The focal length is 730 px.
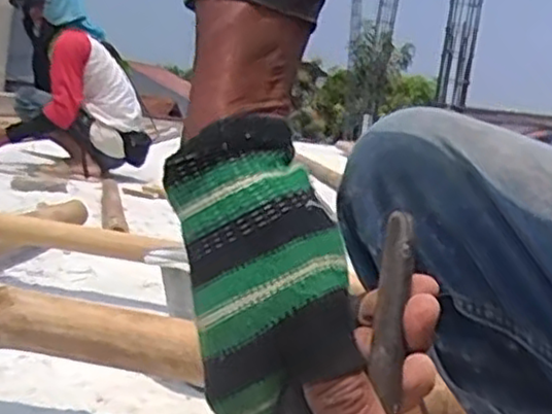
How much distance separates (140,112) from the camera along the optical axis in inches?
103.86

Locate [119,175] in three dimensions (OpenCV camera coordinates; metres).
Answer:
(-0.562, -0.113, 2.635)

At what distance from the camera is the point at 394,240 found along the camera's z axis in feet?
1.073

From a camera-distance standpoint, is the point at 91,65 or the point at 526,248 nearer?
the point at 526,248

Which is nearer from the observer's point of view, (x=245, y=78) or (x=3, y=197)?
(x=245, y=78)

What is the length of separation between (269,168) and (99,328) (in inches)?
18.98

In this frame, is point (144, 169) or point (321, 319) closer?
point (321, 319)

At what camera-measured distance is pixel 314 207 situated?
29.5 centimetres

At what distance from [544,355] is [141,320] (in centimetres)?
42.4

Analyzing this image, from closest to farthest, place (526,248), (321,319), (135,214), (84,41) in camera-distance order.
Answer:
(321,319), (526,248), (135,214), (84,41)

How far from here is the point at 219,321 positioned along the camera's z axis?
0.934ft

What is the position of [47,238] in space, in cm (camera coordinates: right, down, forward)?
(-38.9, 5.4, 124.9)

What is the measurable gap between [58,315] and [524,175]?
0.494 metres

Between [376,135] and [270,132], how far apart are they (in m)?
0.158

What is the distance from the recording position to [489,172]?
432 millimetres

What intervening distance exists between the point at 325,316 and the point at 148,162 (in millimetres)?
2479

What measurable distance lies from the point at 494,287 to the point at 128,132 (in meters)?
2.318

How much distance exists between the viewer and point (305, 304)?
281 mm

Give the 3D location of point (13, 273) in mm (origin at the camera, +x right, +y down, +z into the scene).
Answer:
(-485, 123, 1357)

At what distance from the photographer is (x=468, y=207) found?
42.9 centimetres

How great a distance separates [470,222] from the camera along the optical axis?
0.426m

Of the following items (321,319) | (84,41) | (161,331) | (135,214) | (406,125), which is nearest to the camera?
(321,319)

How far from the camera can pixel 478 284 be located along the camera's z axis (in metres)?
0.422
